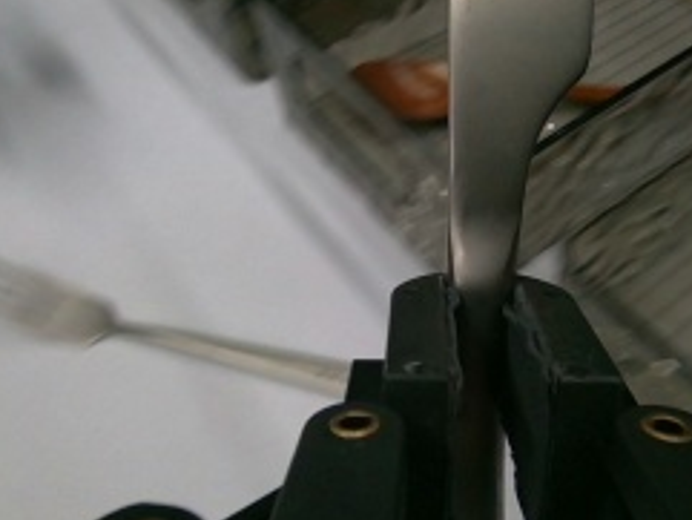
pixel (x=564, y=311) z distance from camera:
0.087 metres
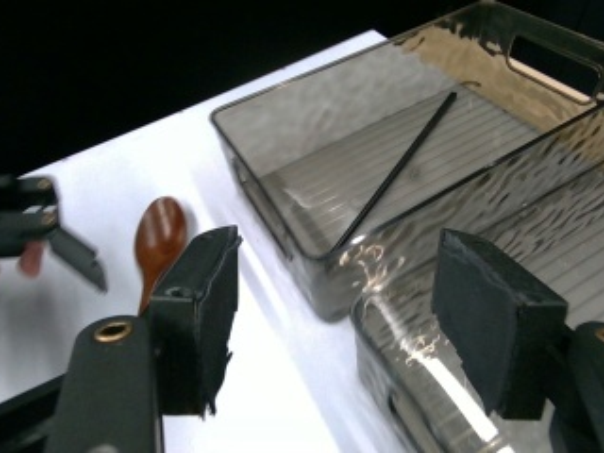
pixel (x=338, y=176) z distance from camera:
0.343 metres
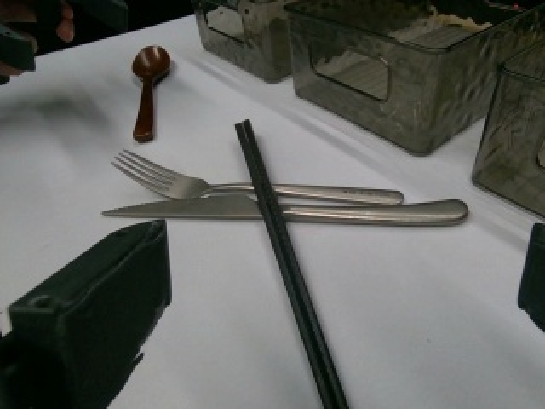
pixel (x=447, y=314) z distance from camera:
0.166 metres
